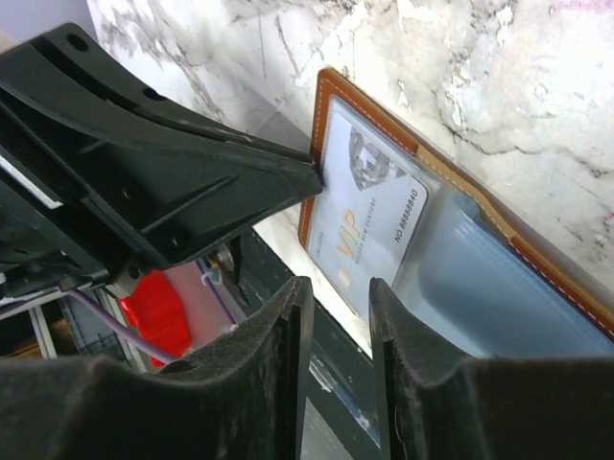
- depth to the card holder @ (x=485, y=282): 13.2 cm.
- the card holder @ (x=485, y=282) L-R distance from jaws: Right: 4.7 cm.
